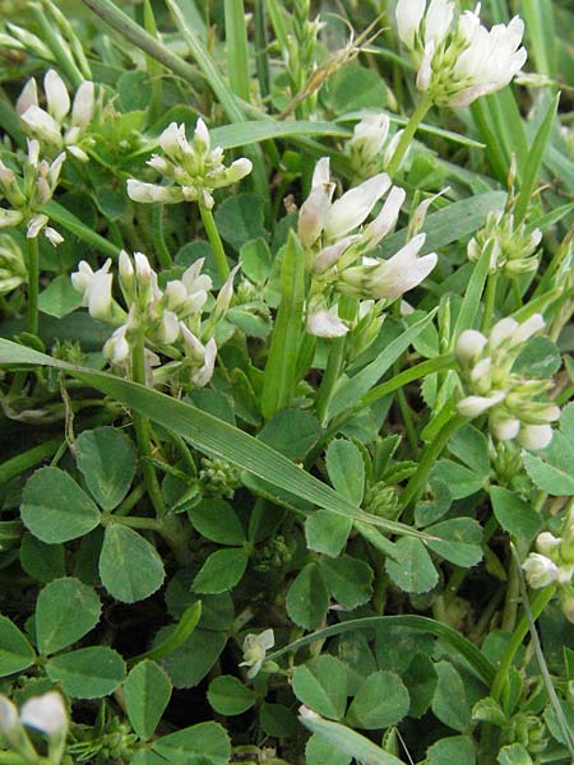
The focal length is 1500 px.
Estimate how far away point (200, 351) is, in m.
0.178
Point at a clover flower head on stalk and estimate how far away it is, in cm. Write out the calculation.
Pixel: (505, 384)
Endpoints: (476, 330), (531, 449)
Apparent size = √((531 - 476)² + (449 - 330)²) = 131 px
Real size ≈ 1.5 cm
Depth = focal length · real size / apparent size = 1500 · 1.5 / 131 = 17.2 cm
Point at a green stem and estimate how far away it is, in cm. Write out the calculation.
Pixel: (146, 432)
Endpoints: (138, 339), (157, 517)
Apparent size = √((157 - 138)² + (517 - 339)²) = 179 px
Real size ≈ 2.2 cm
Depth = focal length · real size / apparent size = 1500 · 2.2 / 179 = 18.4 cm
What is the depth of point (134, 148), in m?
0.215
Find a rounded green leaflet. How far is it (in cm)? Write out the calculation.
Pixel: (106, 464)
Endpoints: (101, 427), (112, 509)
Apparent size = √((112 - 101)² + (509 - 427)²) = 83 px
Real size ≈ 1.0 cm
Depth = focal length · real size / apparent size = 1500 · 1.0 / 83 = 18.1 cm
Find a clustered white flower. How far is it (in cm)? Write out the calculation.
Pixel: (352, 247)
Endpoints: (343, 334), (356, 186)
Apparent size = √((356 - 343)² + (334 - 186)²) = 149 px
Real size ≈ 1.7 cm
Depth = focal length · real size / apparent size = 1500 · 1.7 / 149 = 17.1 cm
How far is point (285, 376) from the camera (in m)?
0.189
